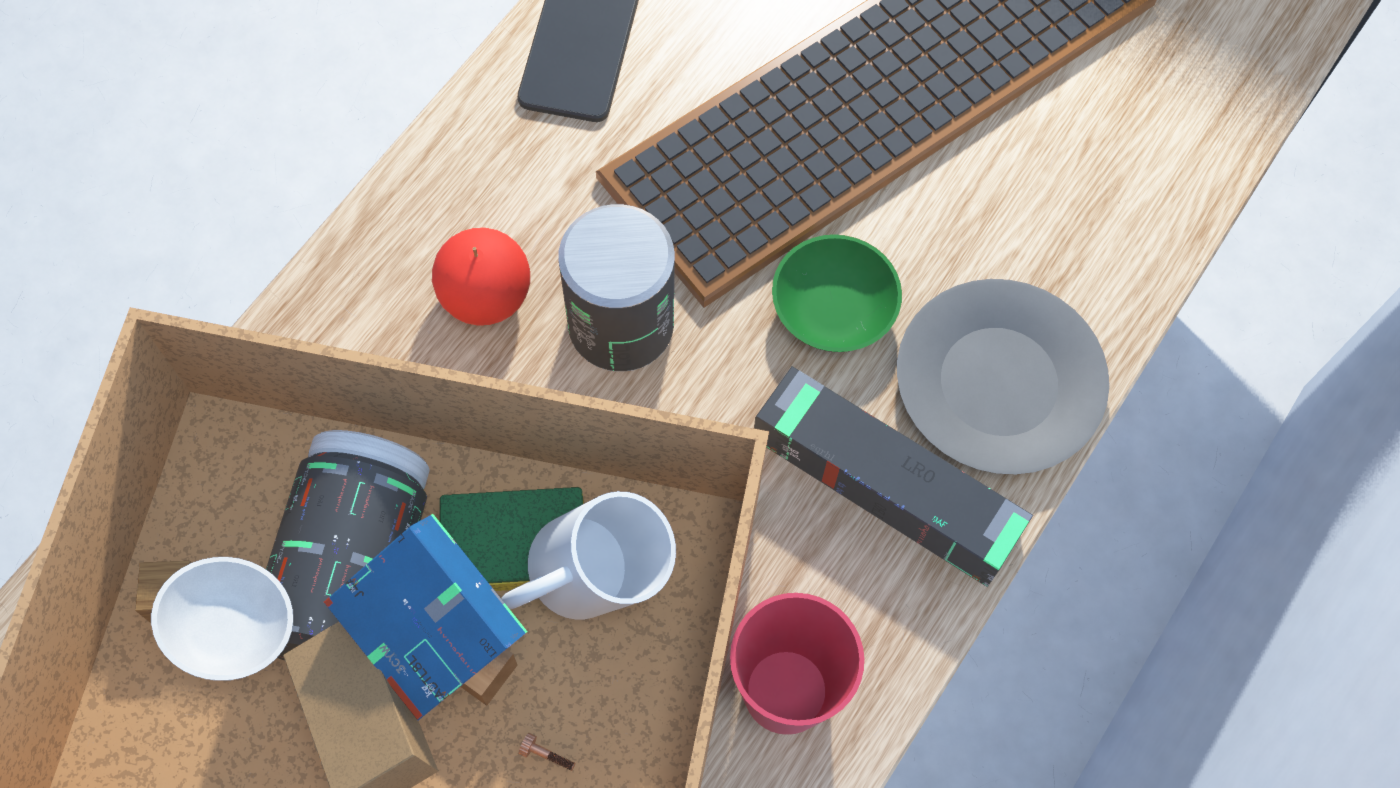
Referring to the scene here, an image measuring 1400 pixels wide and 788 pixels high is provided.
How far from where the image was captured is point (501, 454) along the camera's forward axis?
105.9 cm

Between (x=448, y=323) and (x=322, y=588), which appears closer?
(x=322, y=588)

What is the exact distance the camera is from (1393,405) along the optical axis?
1.358 meters

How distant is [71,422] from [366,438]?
44.31 inches

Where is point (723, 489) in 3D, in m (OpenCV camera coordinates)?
(0.015, 0.063, 1.036)

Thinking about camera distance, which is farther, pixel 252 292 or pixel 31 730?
pixel 252 292

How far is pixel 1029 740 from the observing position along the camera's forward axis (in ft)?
5.966

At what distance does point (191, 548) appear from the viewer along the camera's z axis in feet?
3.381

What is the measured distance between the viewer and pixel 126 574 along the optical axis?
1023mm

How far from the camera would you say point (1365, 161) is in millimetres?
2124

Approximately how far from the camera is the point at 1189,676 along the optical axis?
4.955 feet

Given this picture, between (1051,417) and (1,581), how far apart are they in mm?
1349

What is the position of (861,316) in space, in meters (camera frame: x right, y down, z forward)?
(0.113, -0.054, 1.102)

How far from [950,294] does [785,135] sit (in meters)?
0.170

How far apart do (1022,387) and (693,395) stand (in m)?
0.227

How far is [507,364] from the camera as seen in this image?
3.569 feet

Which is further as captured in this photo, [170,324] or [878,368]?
[878,368]
